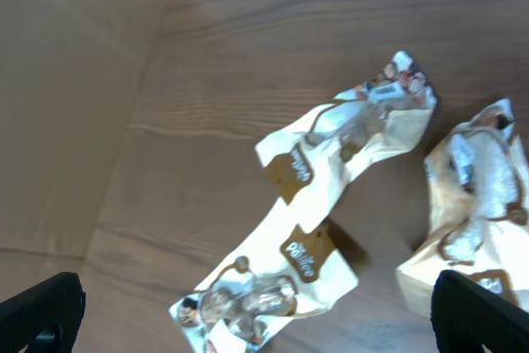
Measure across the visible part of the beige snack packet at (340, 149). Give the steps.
True span ≈ 20.5 cm
Edges: (279, 189), (432, 91)
Span in pixels = √((432 − 279)² + (189 − 91)²) = 182 px
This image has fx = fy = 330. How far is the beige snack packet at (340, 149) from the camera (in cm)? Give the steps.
Distance = focal length × true span ÷ span in pixels = 330 × 20.5 ÷ 182 = 37.2 cm
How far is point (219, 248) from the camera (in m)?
0.474
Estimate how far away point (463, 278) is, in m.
0.077
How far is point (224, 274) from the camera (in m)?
0.455
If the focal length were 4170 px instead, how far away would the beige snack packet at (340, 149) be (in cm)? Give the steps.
Distance = focal length × true span ÷ span in pixels = 4170 × 20.5 ÷ 182 = 469.7 cm
